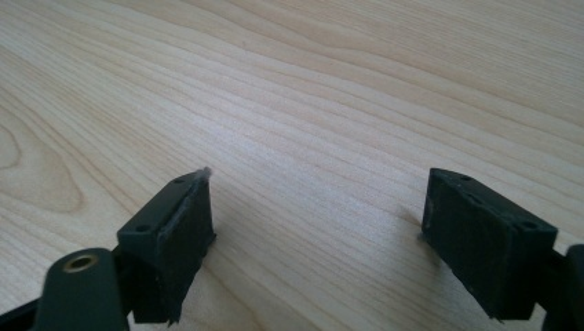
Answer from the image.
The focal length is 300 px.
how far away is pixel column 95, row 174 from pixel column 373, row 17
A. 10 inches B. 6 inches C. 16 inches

B.

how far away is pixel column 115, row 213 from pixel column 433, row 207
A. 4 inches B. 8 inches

A.

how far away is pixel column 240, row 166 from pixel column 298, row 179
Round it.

1 inch

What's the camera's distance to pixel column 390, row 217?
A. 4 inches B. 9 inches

A.

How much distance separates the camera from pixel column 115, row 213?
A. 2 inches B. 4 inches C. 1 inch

B.

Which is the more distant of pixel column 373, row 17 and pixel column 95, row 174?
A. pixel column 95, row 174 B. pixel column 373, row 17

B.

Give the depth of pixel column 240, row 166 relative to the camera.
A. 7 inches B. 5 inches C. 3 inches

B.

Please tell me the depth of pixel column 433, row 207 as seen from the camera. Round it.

3 inches

